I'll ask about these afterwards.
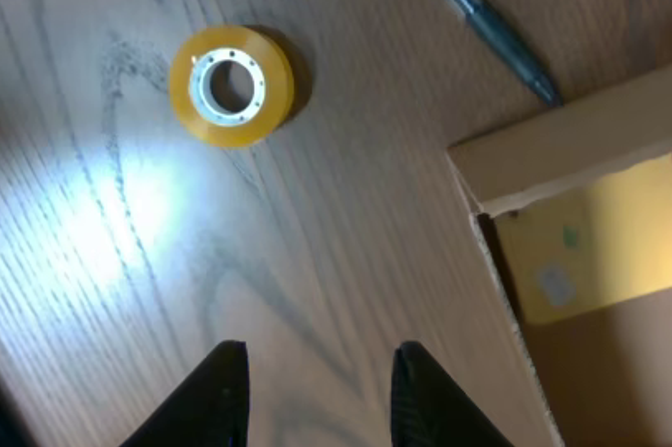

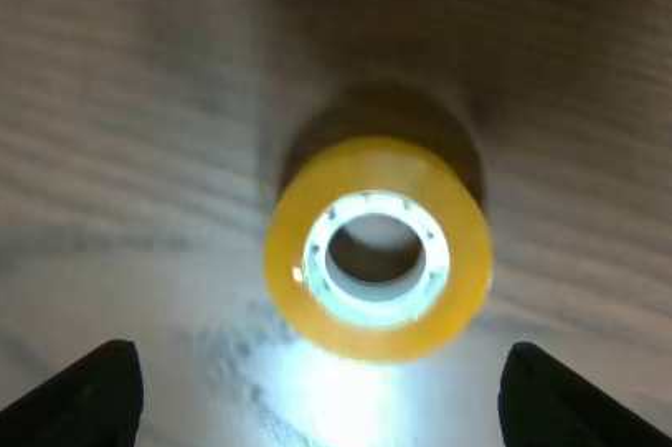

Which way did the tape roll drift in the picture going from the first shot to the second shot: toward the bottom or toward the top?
toward the bottom

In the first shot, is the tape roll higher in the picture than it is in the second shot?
yes

